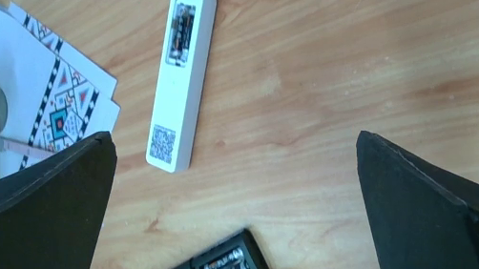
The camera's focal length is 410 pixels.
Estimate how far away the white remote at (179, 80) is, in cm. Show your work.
True size: about 3.9 cm
Edges: (158, 77), (202, 85)
Size in the image = sqrt((202 - 158)^2 + (85 - 77)^2) = 45 px
Distance = focal length * true size / size in the image = 410 * 3.9 / 45 = 35.5 cm
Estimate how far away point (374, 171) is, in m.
0.129
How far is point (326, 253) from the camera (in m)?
0.284
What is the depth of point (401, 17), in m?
0.259
